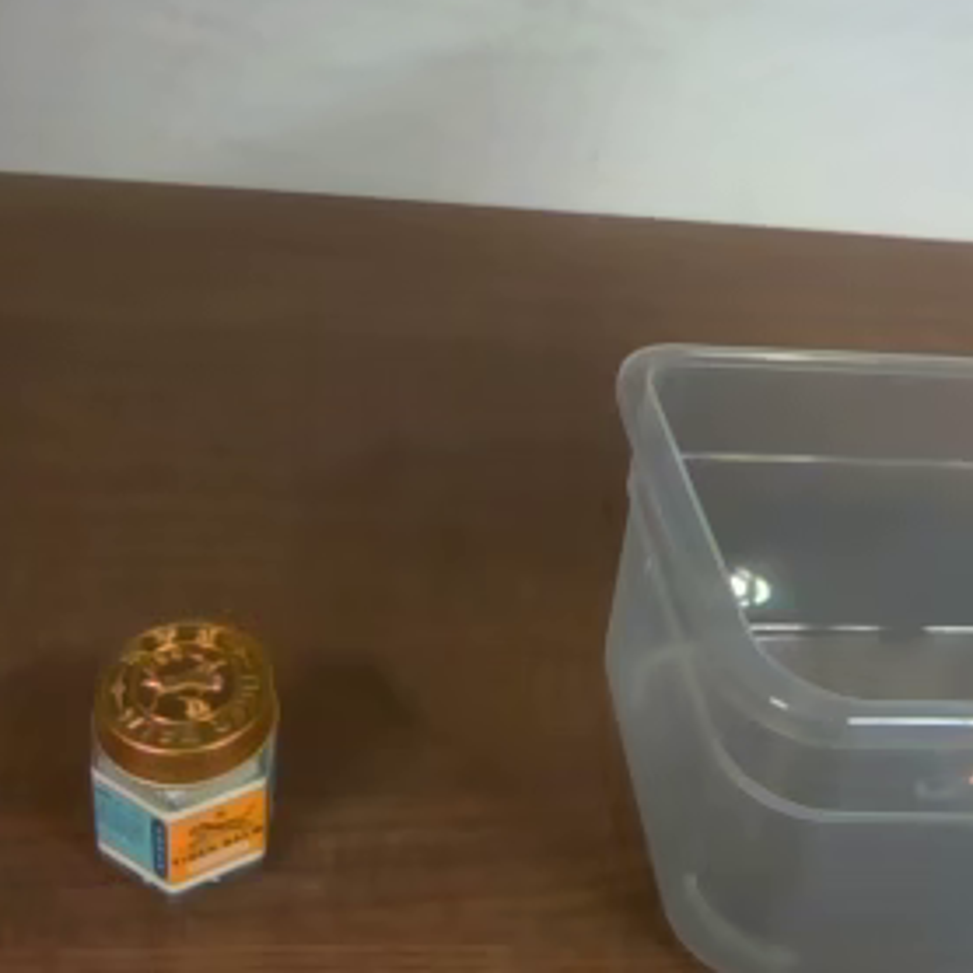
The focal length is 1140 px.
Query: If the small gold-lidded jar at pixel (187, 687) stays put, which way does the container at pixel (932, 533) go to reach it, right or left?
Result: left
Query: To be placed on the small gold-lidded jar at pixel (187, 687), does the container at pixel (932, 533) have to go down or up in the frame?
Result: down
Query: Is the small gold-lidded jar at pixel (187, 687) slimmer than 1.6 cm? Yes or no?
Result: no
